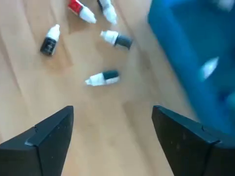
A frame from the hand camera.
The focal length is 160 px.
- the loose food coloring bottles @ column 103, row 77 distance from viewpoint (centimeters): 22.8
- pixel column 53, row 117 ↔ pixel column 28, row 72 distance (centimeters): 17.5
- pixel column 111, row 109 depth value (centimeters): 23.6
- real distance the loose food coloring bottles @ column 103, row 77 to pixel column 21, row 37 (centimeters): 13.9
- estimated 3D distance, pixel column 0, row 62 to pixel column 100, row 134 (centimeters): 18.2
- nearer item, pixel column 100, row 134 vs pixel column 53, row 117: pixel column 53, row 117
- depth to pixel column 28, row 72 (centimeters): 22.2
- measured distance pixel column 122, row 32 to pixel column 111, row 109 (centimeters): 12.1
